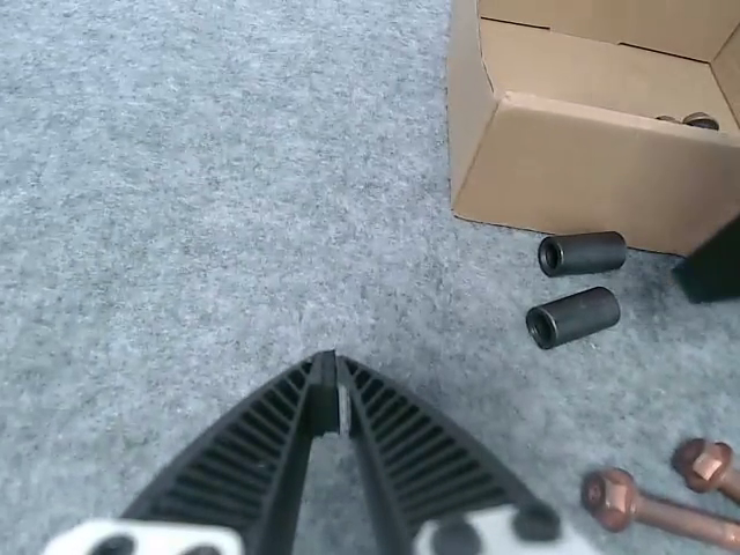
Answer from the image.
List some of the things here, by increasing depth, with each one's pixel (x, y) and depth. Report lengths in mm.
1. copper bolt: [612, 495], 170 mm
2. copper bolt: [704, 465], 183 mm
3. cardboard box: [565, 116], 196 mm

